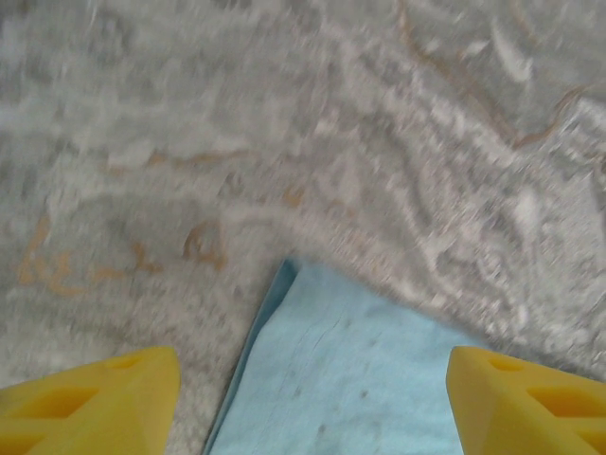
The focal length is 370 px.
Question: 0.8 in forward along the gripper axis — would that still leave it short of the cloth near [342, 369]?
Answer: Yes

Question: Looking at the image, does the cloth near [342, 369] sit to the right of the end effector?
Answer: Yes

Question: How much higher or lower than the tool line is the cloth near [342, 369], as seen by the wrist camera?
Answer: 1.3 in down

